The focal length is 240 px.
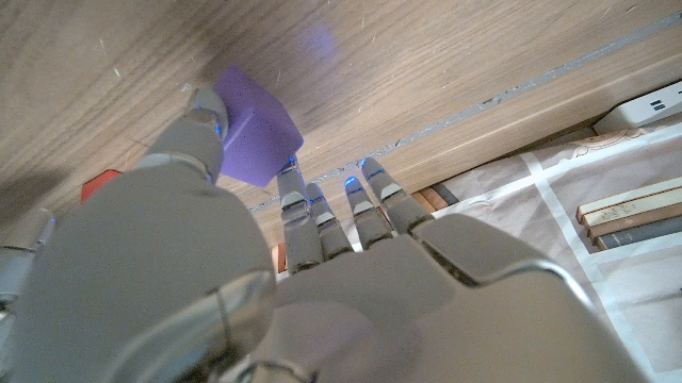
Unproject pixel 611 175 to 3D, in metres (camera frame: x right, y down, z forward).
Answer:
(0.457, -0.034, 0.397)

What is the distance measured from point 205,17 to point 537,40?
0.27 metres

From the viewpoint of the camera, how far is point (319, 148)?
10.93 inches

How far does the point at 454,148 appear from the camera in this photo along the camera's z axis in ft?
1.24

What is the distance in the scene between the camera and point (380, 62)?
0.19 metres

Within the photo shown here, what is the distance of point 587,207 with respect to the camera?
1.329 ft

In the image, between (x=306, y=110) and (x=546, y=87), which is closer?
(x=306, y=110)

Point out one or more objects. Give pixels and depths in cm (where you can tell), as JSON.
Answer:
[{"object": "wooden table", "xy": [427, 64], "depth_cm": 20.4}, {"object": "purple block", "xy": [256, 138], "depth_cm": 13.2}, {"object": "red magnetic block", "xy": [101, 186]}]

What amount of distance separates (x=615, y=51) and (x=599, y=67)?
0.02 meters

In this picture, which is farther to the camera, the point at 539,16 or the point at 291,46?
the point at 539,16

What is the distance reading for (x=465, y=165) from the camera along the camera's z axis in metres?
0.47

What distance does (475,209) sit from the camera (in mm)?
479

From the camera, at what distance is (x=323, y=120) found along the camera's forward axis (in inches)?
9.20

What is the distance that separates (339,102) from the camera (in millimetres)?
217

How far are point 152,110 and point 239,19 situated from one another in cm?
9.3

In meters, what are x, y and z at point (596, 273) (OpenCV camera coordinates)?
(0.423, 0.115, 0.388)

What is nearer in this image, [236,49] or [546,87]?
[236,49]

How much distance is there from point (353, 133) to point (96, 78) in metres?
0.20
